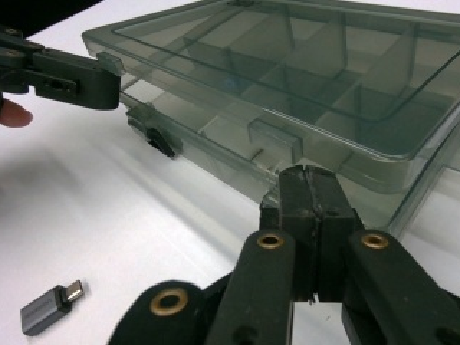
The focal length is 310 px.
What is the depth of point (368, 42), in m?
0.197
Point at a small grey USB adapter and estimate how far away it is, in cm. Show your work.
Position in the image: (51, 308)
Edges: (43, 294), (60, 318)
Size in pixels = √((60 - 43)² + (318 - 294)²) = 29 px
Physical size ≈ 1.4 cm
Distance = focal length · physical size / size in pixels = 310 · 1.4 / 29 = 15.0 cm
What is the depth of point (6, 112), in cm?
18.7
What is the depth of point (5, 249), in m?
0.184
